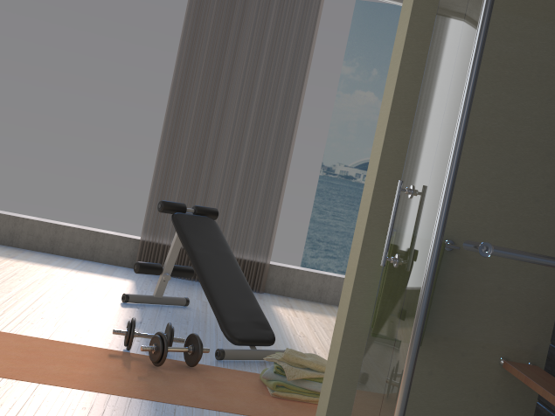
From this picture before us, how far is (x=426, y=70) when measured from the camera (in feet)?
8.92

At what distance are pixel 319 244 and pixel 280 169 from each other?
31.4m

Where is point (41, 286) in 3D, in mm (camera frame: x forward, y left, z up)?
(5374, 1590, -529)

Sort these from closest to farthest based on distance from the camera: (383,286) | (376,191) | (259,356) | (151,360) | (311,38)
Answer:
(383,286), (376,191), (151,360), (259,356), (311,38)

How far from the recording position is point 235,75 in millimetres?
6668

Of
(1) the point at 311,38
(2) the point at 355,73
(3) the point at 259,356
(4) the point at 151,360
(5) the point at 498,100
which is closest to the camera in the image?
(5) the point at 498,100

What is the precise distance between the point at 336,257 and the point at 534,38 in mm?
35516

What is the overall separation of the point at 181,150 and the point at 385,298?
167 inches

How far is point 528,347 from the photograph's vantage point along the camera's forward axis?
2.30m

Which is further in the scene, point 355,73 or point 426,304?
point 355,73

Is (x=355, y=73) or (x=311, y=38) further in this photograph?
(x=355, y=73)

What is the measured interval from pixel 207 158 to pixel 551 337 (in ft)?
15.4

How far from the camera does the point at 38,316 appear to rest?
14.9ft

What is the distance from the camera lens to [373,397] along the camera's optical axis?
101 inches

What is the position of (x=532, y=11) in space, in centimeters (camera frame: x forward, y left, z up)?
(222, -75, 57)

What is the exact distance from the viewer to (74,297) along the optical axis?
522 cm

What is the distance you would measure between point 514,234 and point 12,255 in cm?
491

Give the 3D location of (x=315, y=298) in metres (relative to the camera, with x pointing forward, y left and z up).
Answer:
(6.92, -0.35, -0.81)

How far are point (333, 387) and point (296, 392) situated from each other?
2.42ft

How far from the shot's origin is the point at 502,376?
2.30m

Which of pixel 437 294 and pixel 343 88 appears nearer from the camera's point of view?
pixel 437 294

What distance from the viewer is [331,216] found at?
124 feet

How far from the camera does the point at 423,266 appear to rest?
230 cm
